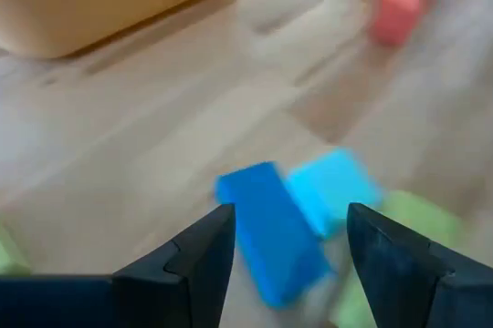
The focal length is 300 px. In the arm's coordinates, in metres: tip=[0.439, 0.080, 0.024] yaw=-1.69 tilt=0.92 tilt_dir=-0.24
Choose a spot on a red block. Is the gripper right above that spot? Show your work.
Red block: pixel (388, 33)
Spot straight below the gripper: (284, 236)
Error right in the image ≈ 0.091 m
Error up in the image ≈ 0.171 m
Image right, in the arm's axes = (cos(yaw), sin(yaw)) = (cos(-1.69), sin(-1.69)) = (-0.119, -0.993)
Image up, in the arm's axes = (-sin(yaw), cos(yaw)) = (0.993, -0.119)
Move = error right × image right + error up × image up = 0.091 × (-0.119, -0.993) + 0.171 × (0.993, -0.119) = (0.159, -0.111) m
Goal = tip + move = (0.439, 0.080) + (0.159, -0.111) = (0.598, -0.031) m
Length of the move = √(0.159² + (-0.111)²) = 0.194 m
Lined up (within 0.02 m)? 0.194 ≥ 0.02, so no
